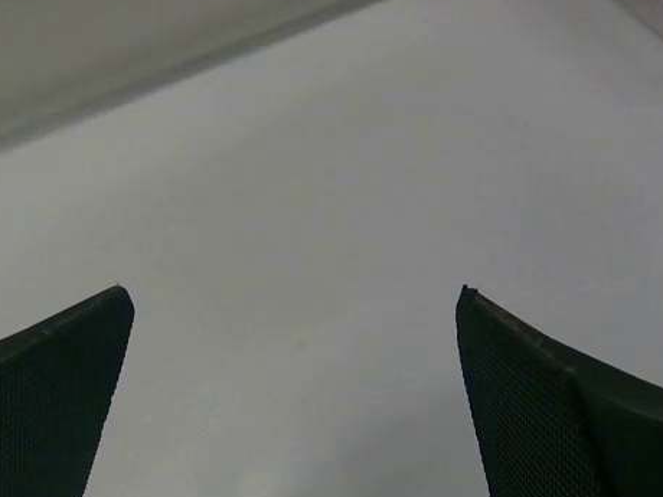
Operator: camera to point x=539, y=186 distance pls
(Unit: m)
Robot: 0.519 metres
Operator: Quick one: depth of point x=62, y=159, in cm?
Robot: 50.3 centimetres
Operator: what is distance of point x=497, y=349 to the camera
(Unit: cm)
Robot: 11.5 centimetres
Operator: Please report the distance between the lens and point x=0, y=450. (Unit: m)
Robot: 0.087 metres
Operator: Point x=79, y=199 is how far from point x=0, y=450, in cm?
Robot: 43.9 centimetres
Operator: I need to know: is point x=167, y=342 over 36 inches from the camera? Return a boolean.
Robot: false
